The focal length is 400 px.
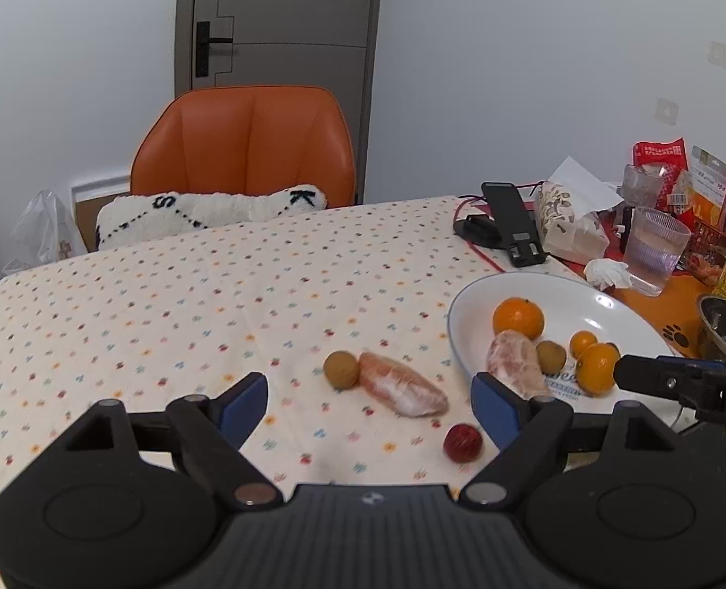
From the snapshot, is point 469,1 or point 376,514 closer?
point 376,514

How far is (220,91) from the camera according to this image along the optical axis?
74.3 centimetres

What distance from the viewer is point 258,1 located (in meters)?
1.23

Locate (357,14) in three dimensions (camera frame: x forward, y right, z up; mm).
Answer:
(1439, -32, 1252)

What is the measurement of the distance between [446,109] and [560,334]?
118.3 cm

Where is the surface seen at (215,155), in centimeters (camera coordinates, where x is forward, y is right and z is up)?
(75.1, -31.1, 29.1)

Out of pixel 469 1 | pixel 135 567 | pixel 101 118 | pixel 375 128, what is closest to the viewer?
pixel 135 567

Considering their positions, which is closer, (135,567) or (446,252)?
(135,567)

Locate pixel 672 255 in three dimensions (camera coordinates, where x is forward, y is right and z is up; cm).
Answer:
(38.3, 39.2, 4.7)

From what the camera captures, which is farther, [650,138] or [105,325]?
[650,138]

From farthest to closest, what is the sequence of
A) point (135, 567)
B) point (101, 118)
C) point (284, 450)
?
1. point (101, 118)
2. point (284, 450)
3. point (135, 567)

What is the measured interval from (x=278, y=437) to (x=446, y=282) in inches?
9.49

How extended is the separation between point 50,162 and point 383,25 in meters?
1.55

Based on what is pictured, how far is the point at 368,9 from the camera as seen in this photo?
1445 millimetres

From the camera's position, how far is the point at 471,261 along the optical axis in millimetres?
449

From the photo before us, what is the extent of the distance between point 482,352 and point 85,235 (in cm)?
162.1

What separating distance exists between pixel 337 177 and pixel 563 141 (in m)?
0.64

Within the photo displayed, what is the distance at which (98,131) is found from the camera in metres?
1.22

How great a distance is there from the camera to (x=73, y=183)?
1.26 meters

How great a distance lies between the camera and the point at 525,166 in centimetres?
103.7

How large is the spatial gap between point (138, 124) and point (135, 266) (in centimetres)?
129.3

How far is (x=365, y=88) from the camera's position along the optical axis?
166.4 cm

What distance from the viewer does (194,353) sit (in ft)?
0.95
